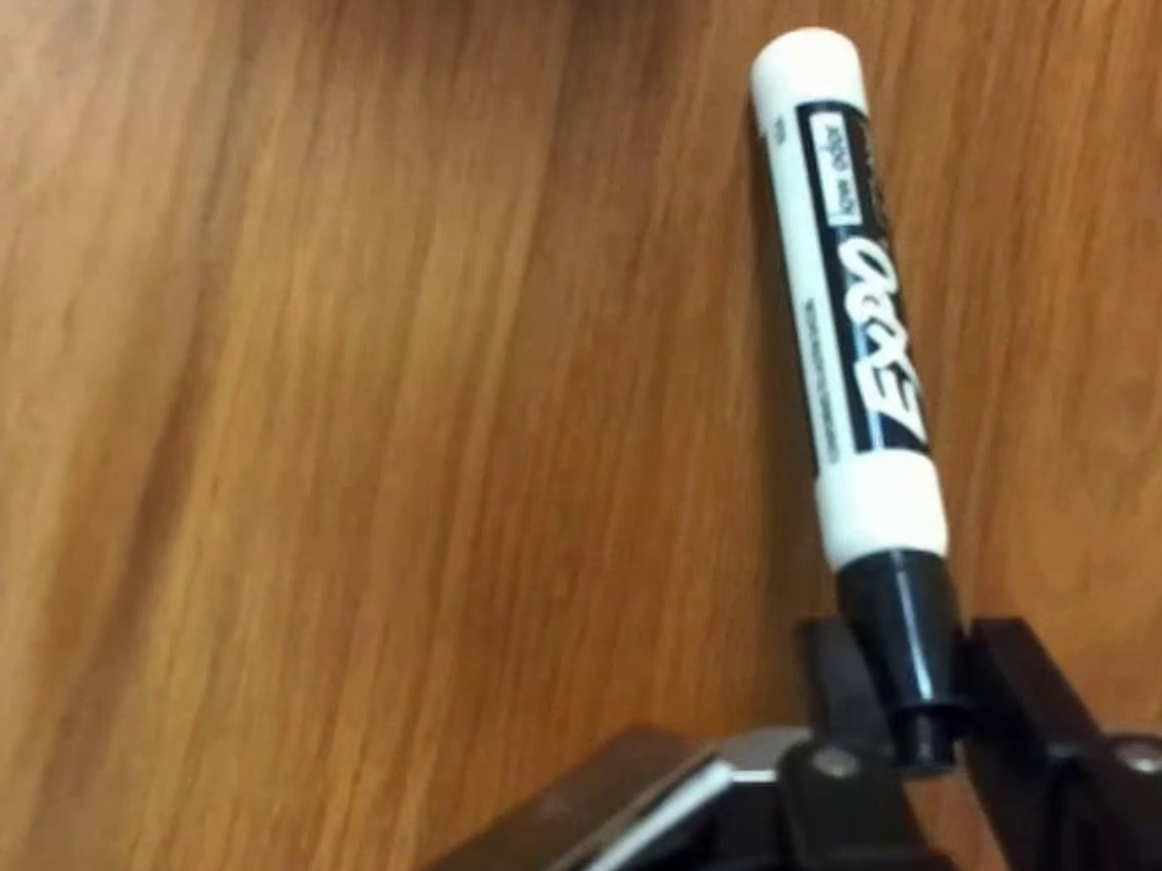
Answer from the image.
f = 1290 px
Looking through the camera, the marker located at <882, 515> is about 17.3 cm away.
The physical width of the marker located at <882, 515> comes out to 1.6 cm.
